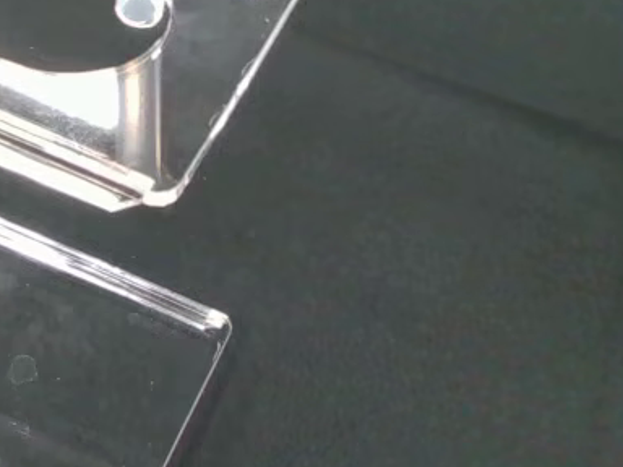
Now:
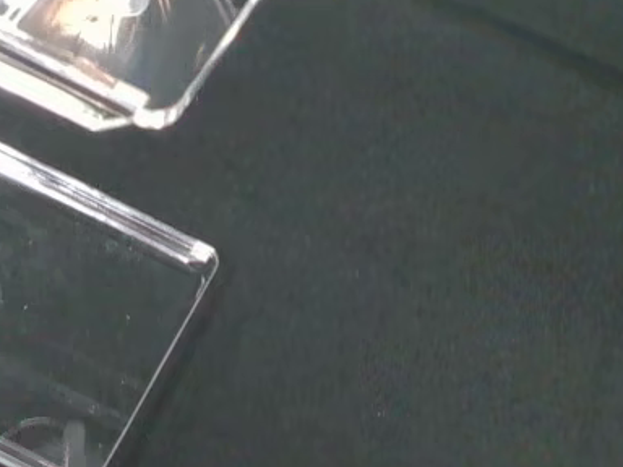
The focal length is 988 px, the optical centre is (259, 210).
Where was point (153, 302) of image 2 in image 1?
[174, 368]
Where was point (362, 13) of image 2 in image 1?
[353, 93]
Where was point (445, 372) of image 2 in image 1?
[448, 418]
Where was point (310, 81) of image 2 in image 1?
[308, 158]
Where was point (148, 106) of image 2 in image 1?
[154, 188]
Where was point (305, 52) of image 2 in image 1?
[302, 131]
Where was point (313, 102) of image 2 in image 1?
[312, 177]
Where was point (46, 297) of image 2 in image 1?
[76, 368]
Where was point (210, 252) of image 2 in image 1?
[223, 318]
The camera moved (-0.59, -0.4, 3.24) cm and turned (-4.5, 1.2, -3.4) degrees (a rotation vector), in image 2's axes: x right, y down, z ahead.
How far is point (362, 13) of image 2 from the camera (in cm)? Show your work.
Same point in image 1: (353, 93)
Lens distortion: small
Without the rotation = (353, 93) rotated by (4.5, -1.2, 3.4) degrees = (342, 19)
Disparity in x = 342 − 362 = -20 px
Pixels from centre = 342 − 259 = 83 px
Depth = (focal length × move right − pixels from centre × move ahead) ÷ disparity = (988 × (-0.59) − 83 × 3.24) ÷ (-20) = (-582.92 − 268.92) ÷ (-20) = -851.84 ÷ (-20) = 42.6 cm
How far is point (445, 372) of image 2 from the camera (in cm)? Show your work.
Same point in image 1: (448, 418)
Lens distortion: small
Without the rotation = (448, 418) rotated by (4.5, -1.2, 3.4) degrees = (414, 348)
Disparity in x = 414 − 445 = -31 px
Pixels from centre = 414 − 259 = 155 px
Depth = (focal length × move right − pixels from centre × move ahead) ÷ disparity = (988 × (-0.59) − 155 × 3.24) ÷ (-31) = (-582.92 − 502.2) ÷ (-31) = -1085.12 ÷ (-31) = 35.0 cm
